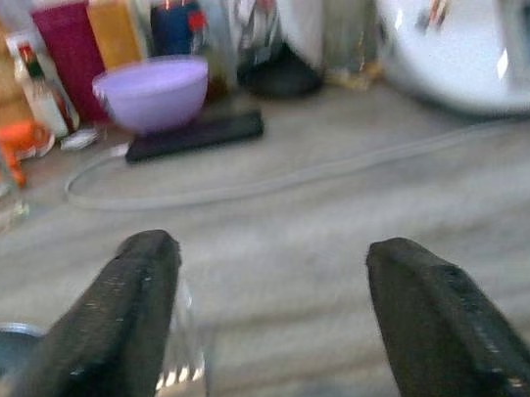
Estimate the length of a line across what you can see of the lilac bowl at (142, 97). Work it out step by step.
Physical size ≈ 12.1 cm
Edges: (104, 106), (207, 84)
Size in the image = √((207 - 104)² + (106 - 84)²) = 105 px
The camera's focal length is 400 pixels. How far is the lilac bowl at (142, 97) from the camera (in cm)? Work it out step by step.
Distance from the camera = focal length · physical size / size in the image = 400 · 12.1 / 105 = 46.1 cm
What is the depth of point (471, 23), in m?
0.32
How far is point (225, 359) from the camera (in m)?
0.19
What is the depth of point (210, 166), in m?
0.38
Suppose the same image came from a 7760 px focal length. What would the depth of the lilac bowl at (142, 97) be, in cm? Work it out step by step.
Distance from the camera = focal length · physical size / size in the image = 7760 · 12.1 / 105 = 894.2 cm
